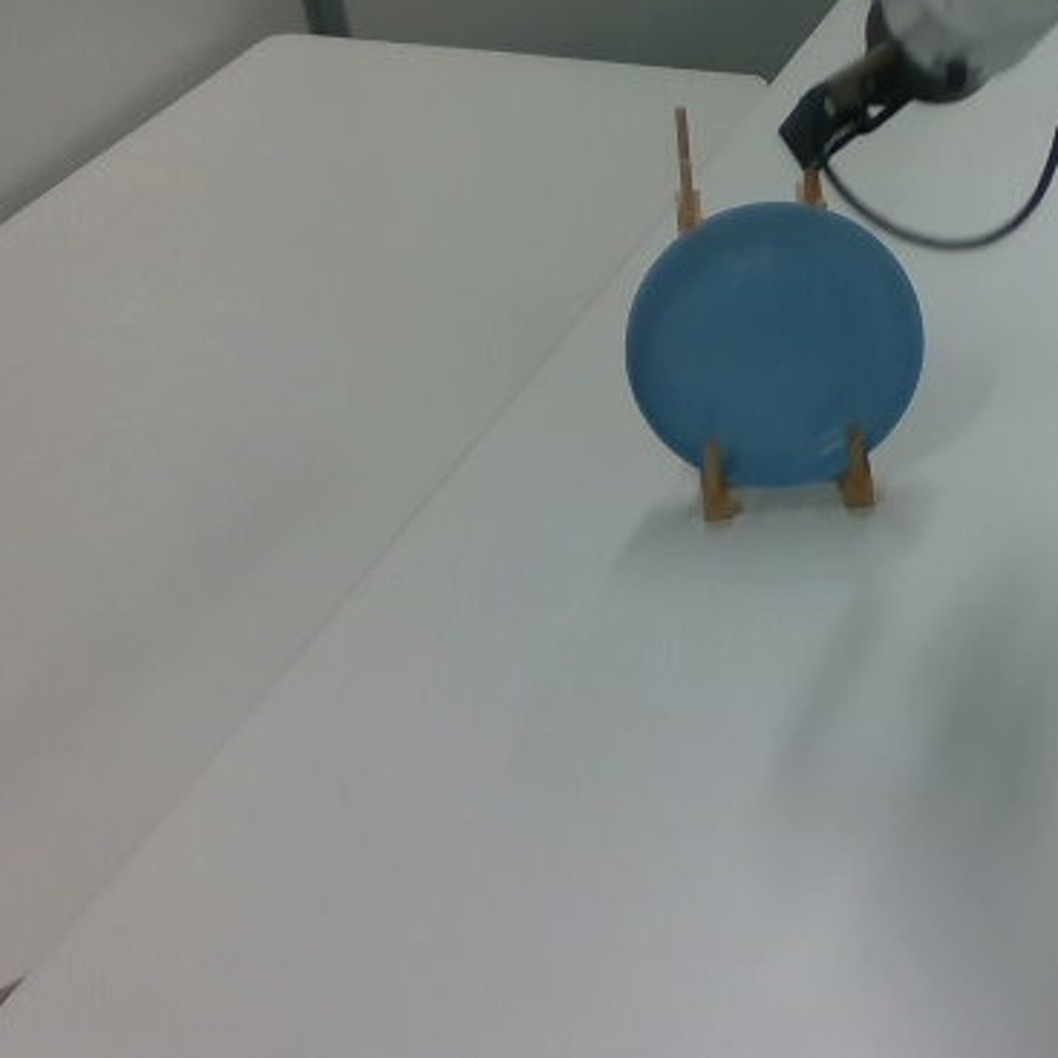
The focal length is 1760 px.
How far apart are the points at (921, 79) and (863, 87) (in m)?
0.049
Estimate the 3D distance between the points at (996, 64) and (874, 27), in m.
0.081
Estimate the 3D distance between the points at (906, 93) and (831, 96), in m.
0.040
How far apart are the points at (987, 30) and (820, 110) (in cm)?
13.8
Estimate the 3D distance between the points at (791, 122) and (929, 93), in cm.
8.8
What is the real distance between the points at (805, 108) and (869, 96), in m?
0.035
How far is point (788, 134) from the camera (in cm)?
98.0
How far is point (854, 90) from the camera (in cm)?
94.0
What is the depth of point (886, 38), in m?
0.900
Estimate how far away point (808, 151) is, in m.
0.969
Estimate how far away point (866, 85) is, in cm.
94.3
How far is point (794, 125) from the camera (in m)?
0.972
